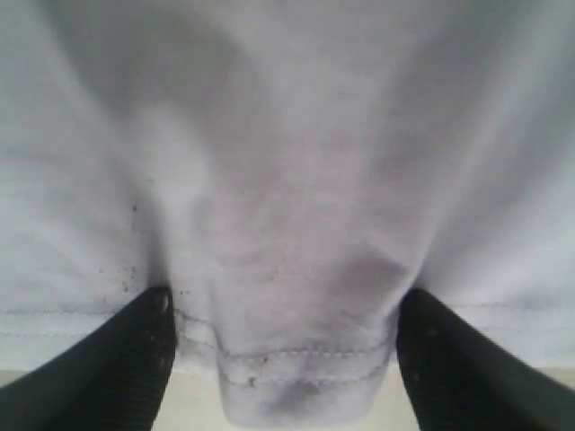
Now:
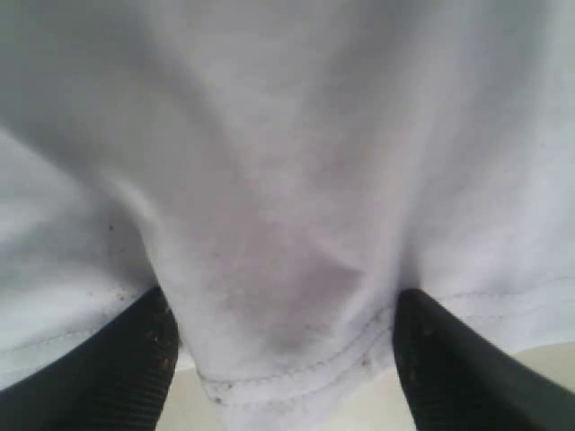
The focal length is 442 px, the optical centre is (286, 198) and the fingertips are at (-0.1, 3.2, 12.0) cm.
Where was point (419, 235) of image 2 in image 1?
[455, 242]
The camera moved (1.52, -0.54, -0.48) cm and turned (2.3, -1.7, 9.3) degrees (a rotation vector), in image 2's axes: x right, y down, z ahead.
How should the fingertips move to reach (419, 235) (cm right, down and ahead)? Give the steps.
In image 1: (455, 242)
Lens distortion: small
Corrected for the turn = (455, 242) rotated by (-2.3, 1.7, -9.3) degrees = (477, 231)
Parallax in x = 477 - 419 = 58 px
Pixels from centre = 477 - 286 = 191 px
Depth = (focal length * move right - pixels from centre * move ahead) / parallax = (442 * 1.52 - 191 * (-0.48)) / 58 = (671.84 - (-91.68)) / 58 = 763.52 / 58 = 13.2 cm
Right of the camera = (x - centre x) * depth / focal length = (419 - 286) * 13.2 / 442 = 4.0 cm
Down from the camera = (y - centre y) * depth / focal length = (235 - 198) * 13.2 / 442 = 1.1 cm
Offset = (right, down, depth) - fingertips = (4.0, 1.1, 13.2) - (-0.1, 3.2, 12.0) = (4.1, -2.1, 1.2) cm
Would the fingertips close on that exact spot? no
